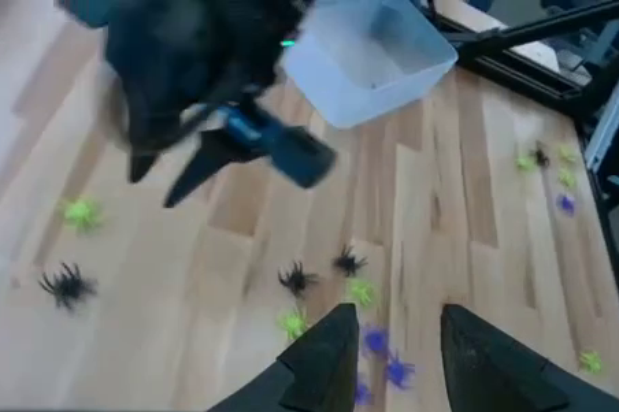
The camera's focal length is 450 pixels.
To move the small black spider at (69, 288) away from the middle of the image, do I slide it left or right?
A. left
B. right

A. left

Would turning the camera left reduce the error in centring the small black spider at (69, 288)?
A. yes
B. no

A. yes

